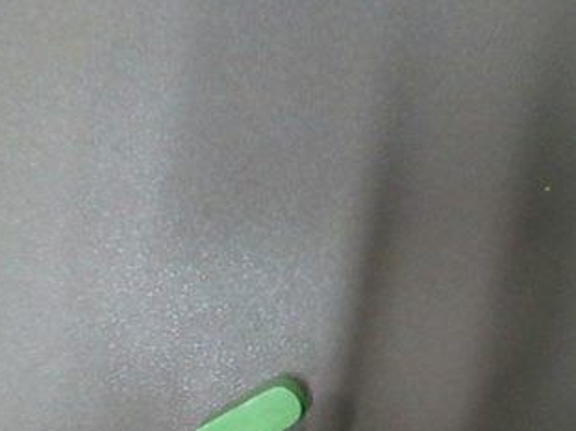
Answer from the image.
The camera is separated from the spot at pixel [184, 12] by 0.146m.
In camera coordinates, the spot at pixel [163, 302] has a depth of 0.145m.
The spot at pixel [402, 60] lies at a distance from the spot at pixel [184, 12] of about 0.044m.
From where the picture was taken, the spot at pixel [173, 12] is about 0.146m away.
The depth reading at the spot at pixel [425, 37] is 0.141m.
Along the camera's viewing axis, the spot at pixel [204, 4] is 0.146m out.
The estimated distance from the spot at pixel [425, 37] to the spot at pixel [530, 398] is 0.074m.
